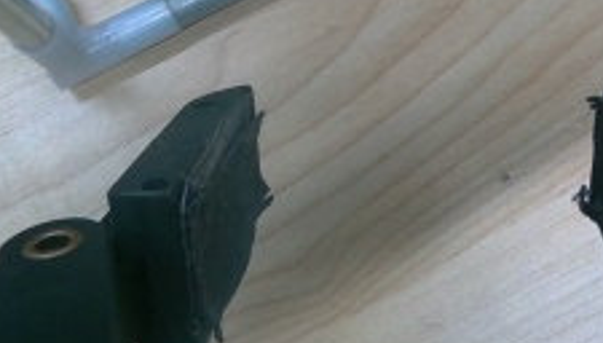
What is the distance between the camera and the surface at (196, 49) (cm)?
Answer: Somewhere near 17.1 cm.
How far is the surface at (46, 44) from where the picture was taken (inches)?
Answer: Roughly 5.7 in.
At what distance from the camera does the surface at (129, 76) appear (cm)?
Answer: Maybe 17.1 cm.
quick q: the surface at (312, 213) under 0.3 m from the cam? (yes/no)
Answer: Yes
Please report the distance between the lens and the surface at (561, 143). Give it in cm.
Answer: Looks like 16.0 cm.
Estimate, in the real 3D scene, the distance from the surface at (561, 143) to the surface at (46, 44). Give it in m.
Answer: About 0.137 m.
